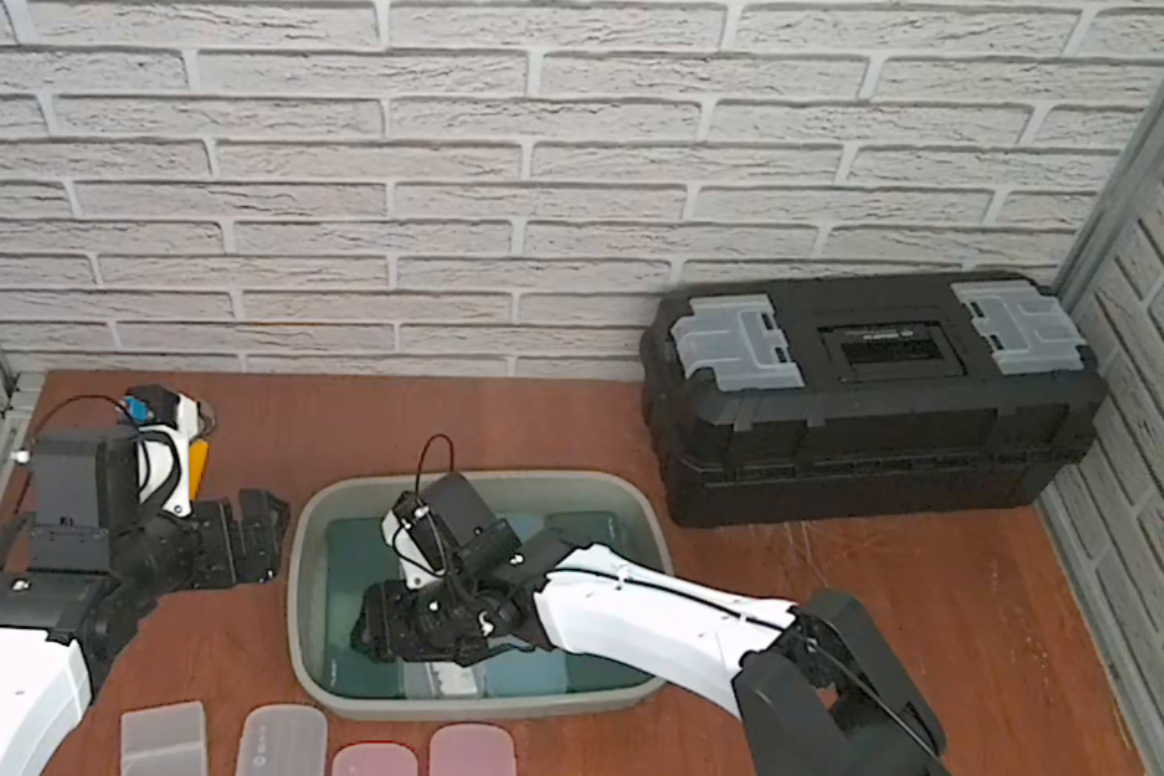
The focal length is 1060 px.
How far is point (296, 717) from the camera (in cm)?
96.3
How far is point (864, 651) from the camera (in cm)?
59.3
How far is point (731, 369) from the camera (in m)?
1.005
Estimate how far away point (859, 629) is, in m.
0.595
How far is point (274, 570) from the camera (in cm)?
76.0
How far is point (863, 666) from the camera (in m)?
0.590
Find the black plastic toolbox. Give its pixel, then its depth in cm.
(787, 403), 98.6 cm
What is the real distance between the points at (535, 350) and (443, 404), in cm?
12.6
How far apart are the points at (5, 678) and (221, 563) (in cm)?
21.7
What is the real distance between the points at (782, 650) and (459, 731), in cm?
40.8
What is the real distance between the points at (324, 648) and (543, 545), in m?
0.312
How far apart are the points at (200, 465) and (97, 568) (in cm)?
52.8
